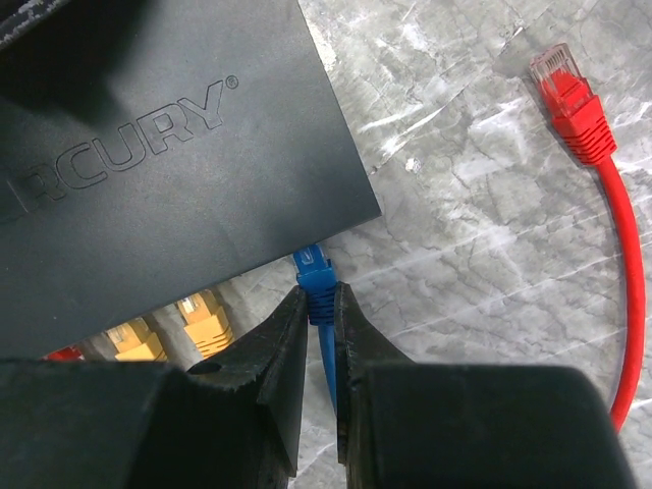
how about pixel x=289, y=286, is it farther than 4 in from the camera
Yes
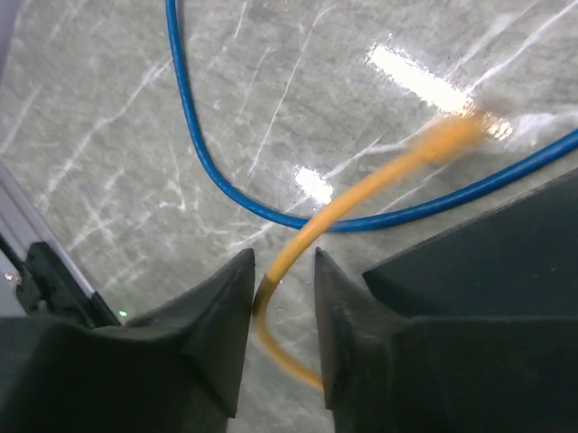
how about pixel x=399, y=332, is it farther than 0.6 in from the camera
Yes
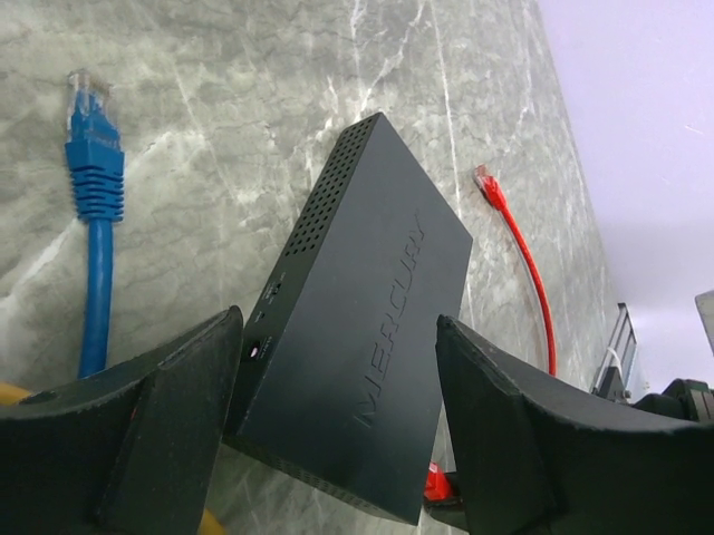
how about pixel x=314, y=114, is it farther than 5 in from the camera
Yes
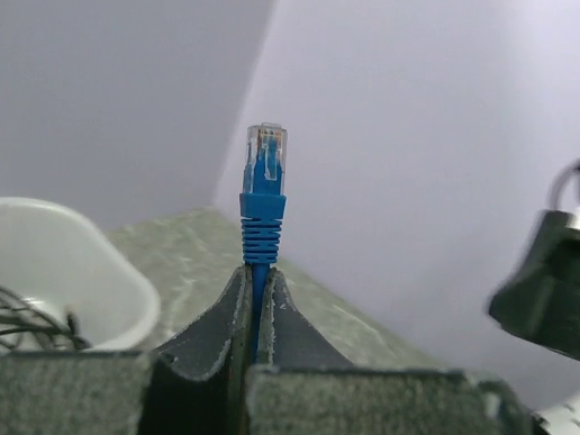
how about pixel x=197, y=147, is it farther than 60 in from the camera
No
